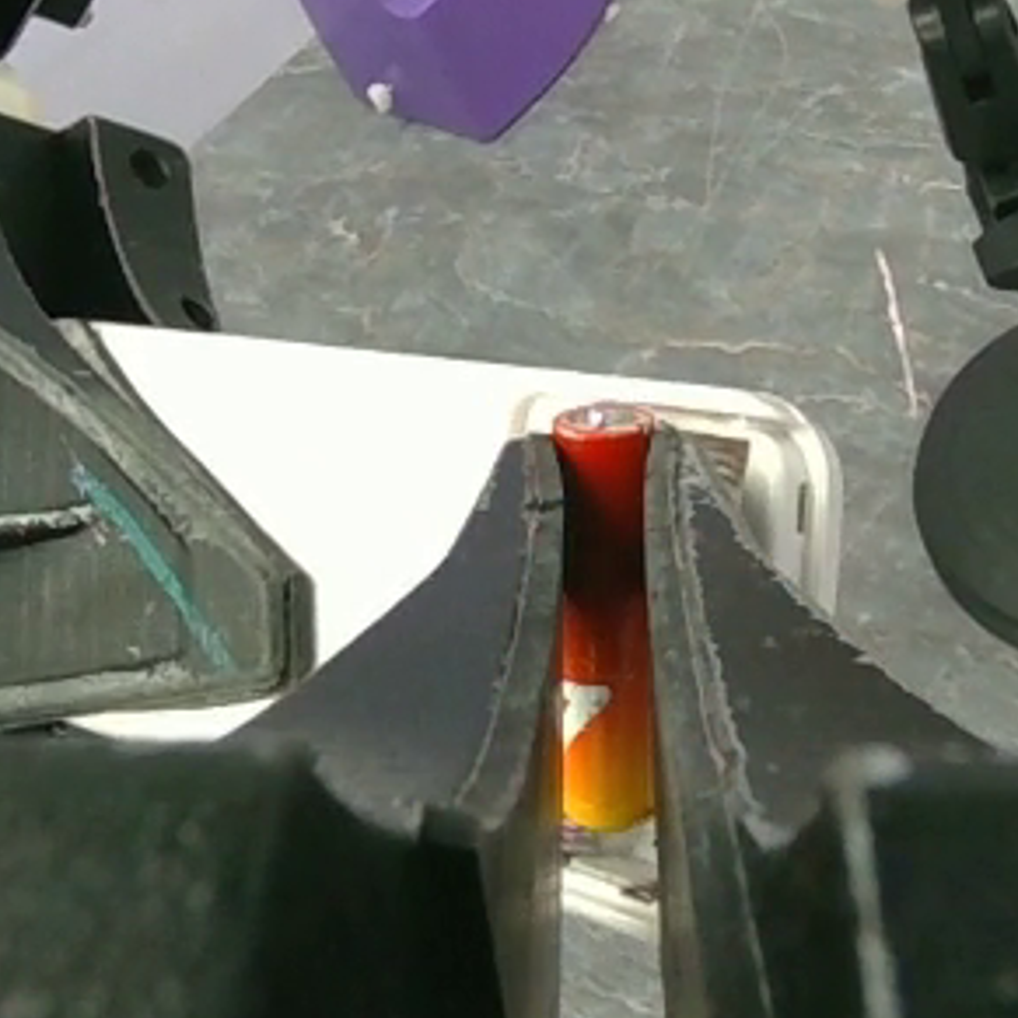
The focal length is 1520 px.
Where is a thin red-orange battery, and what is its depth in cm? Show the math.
Position in the image: (606, 432)
Edge pixels: (601, 407), (601, 830)
Apparent size = 830 − 407 = 423 px
True size ≈ 3.8 cm
Depth = focal length × true size / apparent size = 1520 × 3.8 / 423 = 13.7 cm
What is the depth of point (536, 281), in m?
0.571
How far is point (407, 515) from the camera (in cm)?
16.8
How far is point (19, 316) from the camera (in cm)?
20.5
